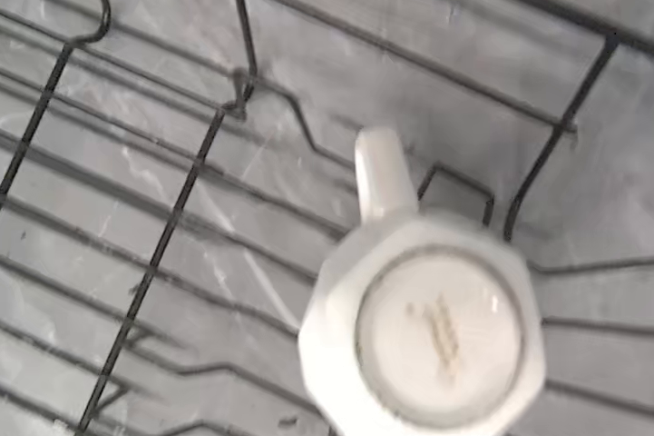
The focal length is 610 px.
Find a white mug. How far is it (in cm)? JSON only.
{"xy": [421, 349], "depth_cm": 16.1}
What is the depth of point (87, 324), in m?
0.30
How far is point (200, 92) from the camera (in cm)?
31.0
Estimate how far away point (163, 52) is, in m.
0.31
